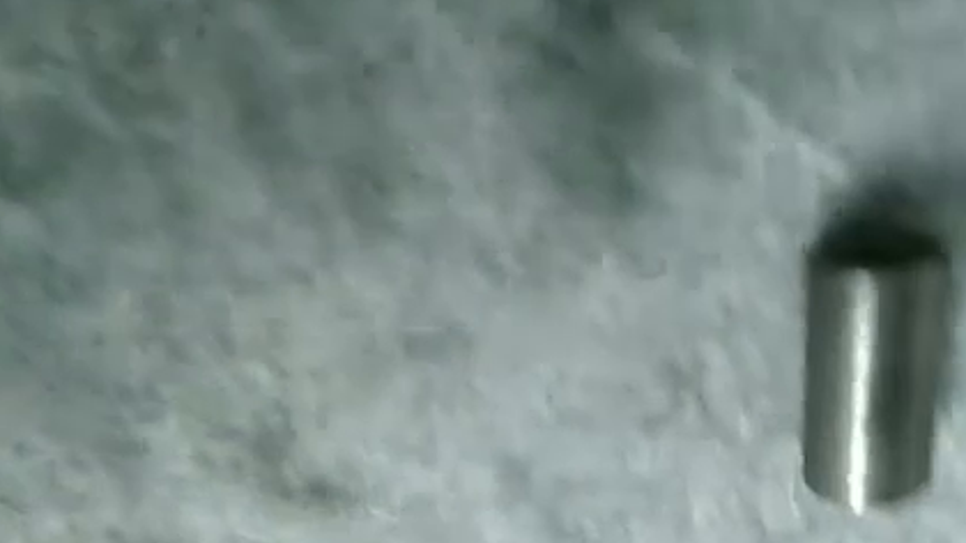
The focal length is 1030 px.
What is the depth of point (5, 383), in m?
0.166
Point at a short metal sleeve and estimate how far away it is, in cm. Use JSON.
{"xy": [875, 366], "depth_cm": 13.4}
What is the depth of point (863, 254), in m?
0.133
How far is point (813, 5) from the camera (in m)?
0.127
